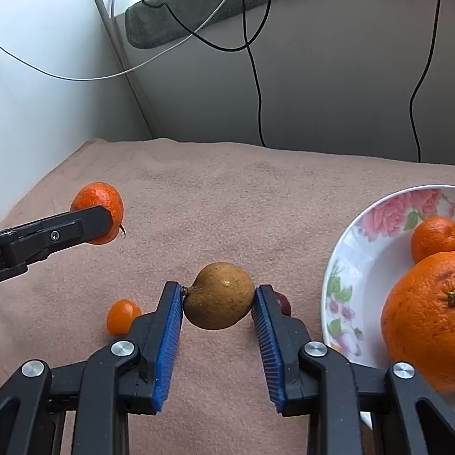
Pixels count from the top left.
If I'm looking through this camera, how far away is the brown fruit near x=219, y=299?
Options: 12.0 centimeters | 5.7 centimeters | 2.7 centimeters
12.0 centimeters
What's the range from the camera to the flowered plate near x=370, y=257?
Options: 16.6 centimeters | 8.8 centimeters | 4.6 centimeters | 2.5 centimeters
16.6 centimeters
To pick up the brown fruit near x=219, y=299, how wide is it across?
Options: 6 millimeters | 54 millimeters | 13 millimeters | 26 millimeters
26 millimeters
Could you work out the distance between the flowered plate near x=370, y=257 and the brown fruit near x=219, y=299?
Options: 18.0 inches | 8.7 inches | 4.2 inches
4.2 inches
